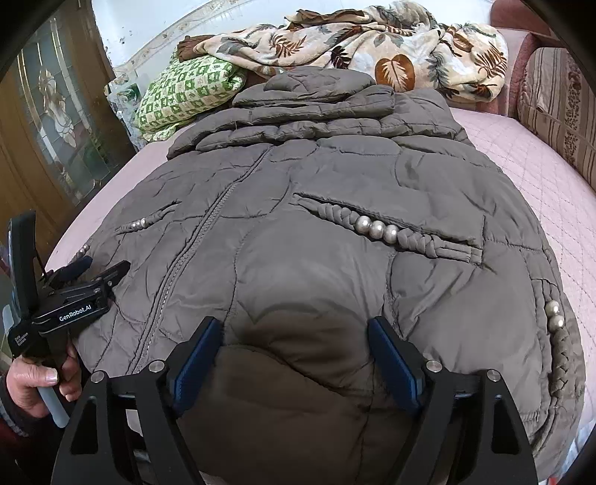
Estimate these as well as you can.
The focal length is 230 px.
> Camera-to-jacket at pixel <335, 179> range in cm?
17.0
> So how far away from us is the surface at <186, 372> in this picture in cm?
6.9
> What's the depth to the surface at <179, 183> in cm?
24.8
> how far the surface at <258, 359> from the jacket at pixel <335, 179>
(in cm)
13.9
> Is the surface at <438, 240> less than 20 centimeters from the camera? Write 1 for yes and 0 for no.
1
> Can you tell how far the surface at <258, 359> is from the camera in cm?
9.6
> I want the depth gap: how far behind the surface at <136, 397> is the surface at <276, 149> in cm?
20.9
